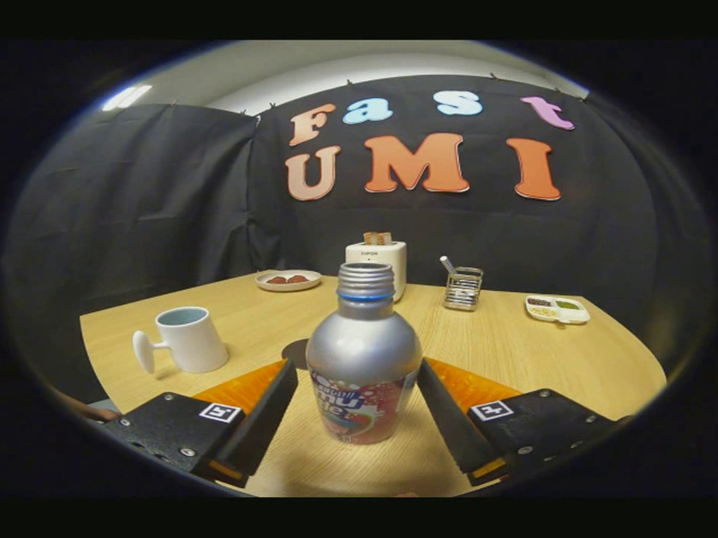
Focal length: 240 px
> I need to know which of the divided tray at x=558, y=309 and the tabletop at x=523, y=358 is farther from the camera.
the divided tray
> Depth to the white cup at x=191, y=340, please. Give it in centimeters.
20.1 cm
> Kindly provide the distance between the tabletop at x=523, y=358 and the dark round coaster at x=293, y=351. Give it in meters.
0.312 m
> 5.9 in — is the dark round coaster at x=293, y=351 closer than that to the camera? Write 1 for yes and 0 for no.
0
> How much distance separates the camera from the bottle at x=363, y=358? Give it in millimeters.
110 mm
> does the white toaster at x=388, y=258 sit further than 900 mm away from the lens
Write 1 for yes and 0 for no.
0
